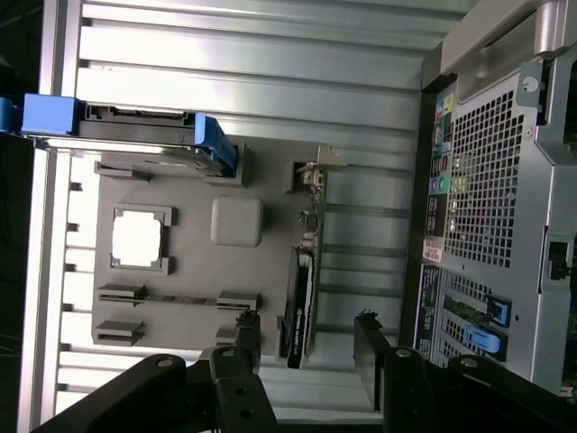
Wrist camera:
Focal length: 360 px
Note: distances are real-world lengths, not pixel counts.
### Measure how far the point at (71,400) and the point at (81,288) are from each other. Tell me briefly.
11.4 centimetres

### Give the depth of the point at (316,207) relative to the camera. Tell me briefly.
27.3 centimetres, roughly.

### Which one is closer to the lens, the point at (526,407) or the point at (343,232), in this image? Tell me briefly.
The point at (526,407) is in front.

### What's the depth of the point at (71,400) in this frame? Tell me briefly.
35.1 centimetres, roughly.

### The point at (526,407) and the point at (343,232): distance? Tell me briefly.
Estimated: 26.9 centimetres.

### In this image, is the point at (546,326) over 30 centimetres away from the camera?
no

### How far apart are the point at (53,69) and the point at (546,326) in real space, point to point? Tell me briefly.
Close to 44.3 centimetres.

